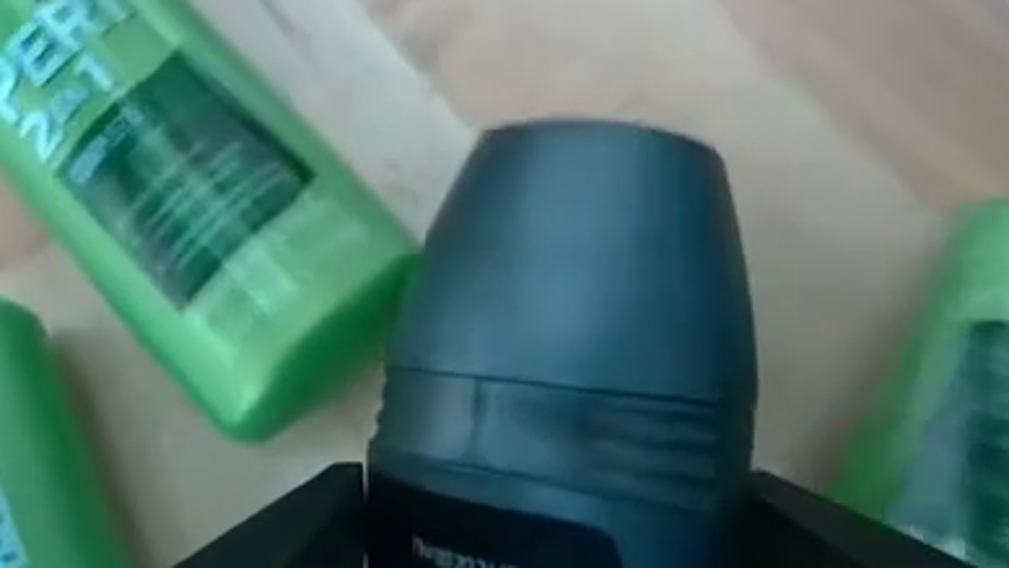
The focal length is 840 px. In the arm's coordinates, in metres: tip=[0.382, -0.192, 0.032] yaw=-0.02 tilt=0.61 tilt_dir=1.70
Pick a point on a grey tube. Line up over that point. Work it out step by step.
Grey tube: at (561, 400)
Spot straight below the gripper: (551, 501)
Offset right in the image ~ 0.002 m
Offset up in the image ~ 0.008 m
Image right, in the arm's axes = (cos(yaw), sin(yaw)) = (cos(-0.02), sin(-0.02)) = (1.000, -0.020)
Image up, in the arm's axes = (-sin(yaw), cos(yaw)) = (0.020, 1.000)
Move = offset right * image right + offset up * image up = 0.002 * (1.000, -0.020) + 0.008 * (0.020, 1.000) = (0.002, 0.008) m
Target = tip + move = (0.382, -0.192) + (0.002, 0.008) = (0.384, -0.184) m
Distance to move = sqrt(0.002**2 + 0.008**2) = 0.008 m
Lined up before the move (within 0.02 m)? 0.008 < 0.02, so yes
